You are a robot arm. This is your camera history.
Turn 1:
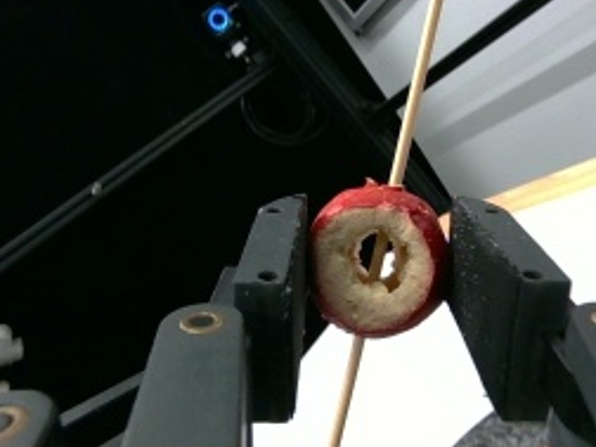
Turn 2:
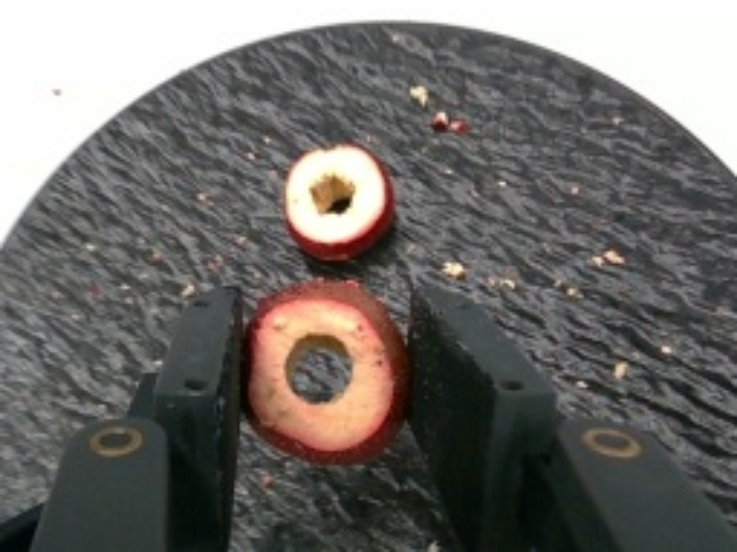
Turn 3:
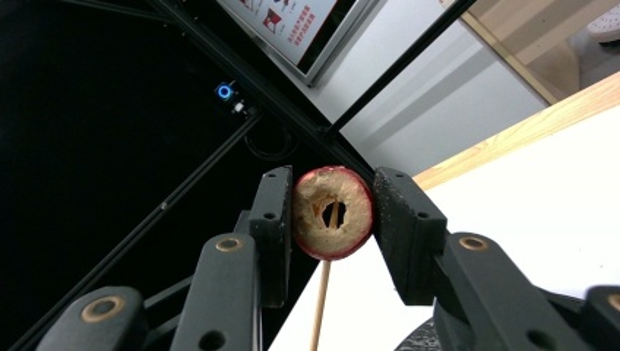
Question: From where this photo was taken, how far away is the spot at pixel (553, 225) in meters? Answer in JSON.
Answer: {"answer_m": 0.23}

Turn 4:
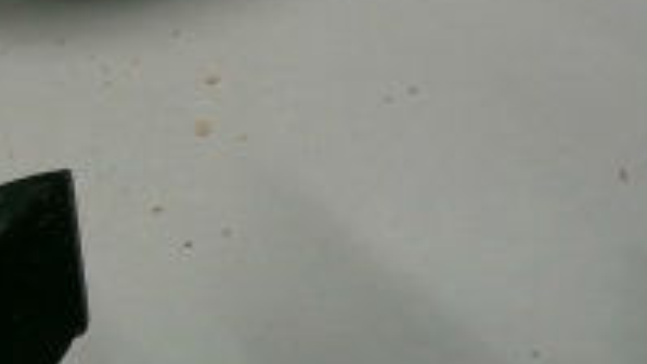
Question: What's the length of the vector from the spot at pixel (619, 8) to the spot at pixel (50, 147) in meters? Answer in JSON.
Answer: {"answer_m": 0.13}

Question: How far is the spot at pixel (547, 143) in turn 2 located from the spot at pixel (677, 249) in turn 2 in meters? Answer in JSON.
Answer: {"answer_m": 0.04}

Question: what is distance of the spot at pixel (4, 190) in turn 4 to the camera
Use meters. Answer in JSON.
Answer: {"answer_m": 0.08}

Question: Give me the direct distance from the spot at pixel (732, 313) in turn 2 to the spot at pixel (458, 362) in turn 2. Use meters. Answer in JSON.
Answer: {"answer_m": 0.09}

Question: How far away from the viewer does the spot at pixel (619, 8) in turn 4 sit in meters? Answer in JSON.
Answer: {"answer_m": 0.14}

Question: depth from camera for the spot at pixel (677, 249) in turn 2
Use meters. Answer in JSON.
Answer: {"answer_m": 0.16}

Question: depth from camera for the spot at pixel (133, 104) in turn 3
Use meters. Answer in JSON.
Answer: {"answer_m": 1.29}

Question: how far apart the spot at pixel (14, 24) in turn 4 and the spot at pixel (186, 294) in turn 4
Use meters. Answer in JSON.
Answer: {"answer_m": 0.09}

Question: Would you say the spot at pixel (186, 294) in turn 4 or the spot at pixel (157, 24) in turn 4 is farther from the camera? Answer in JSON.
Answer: {"answer": "spot at pixel (157, 24) in turn 4"}

